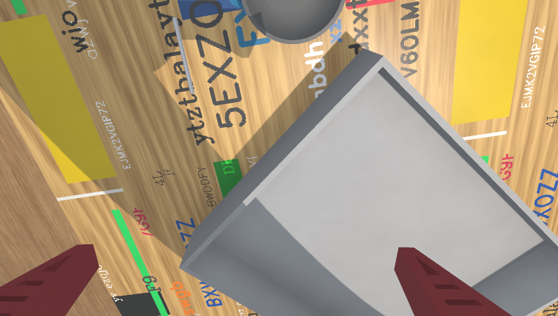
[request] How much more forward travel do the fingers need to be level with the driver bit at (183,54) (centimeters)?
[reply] 19.0 centimeters
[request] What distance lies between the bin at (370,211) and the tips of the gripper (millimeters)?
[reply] 250 millimeters
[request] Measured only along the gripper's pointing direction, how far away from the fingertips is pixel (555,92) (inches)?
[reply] 7.7 inches
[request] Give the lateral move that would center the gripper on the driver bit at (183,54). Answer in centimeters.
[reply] Left 7.0 centimeters
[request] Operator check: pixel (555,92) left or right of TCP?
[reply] Right
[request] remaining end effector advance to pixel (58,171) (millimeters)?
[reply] 197 millimeters
